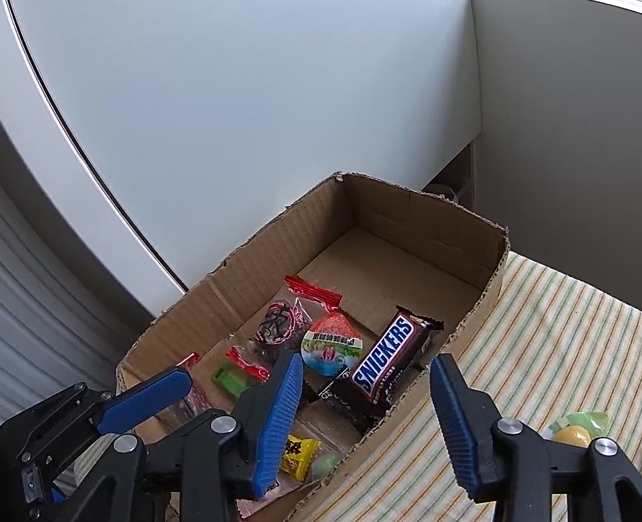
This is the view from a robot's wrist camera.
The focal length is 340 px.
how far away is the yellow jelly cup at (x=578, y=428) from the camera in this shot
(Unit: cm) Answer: 13.7 centimeters
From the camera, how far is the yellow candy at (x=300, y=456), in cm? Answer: 17.8 centimeters
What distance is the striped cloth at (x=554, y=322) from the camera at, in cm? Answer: 19.7 centimeters
